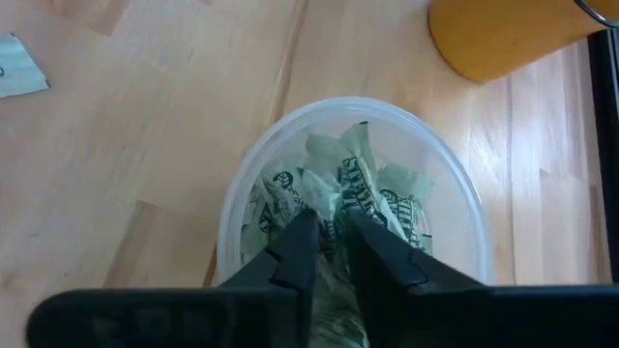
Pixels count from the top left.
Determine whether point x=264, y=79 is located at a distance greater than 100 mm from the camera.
Yes.

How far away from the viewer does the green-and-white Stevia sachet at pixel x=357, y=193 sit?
Approximately 111 mm.

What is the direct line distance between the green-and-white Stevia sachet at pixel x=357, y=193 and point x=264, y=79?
Looks like 119 mm.

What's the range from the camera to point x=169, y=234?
Maybe 159 mm.

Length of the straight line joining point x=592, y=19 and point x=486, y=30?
About 59 mm apart.

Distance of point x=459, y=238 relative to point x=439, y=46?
My estimate is 198 mm.

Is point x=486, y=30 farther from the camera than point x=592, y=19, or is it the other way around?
The more distant is point x=486, y=30.

